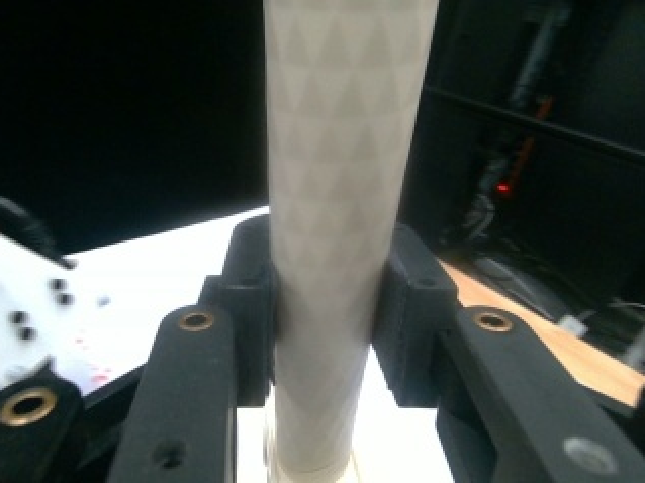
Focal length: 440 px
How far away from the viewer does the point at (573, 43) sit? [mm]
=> It's roughly 1659 mm from the lens.
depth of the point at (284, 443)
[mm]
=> 125 mm or so.
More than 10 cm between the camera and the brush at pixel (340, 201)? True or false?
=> False.
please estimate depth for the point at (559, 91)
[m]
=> Estimated at 1.735 m.
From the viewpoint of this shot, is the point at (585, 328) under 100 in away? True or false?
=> True.
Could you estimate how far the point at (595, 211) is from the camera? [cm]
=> Depth: 163.4 cm.
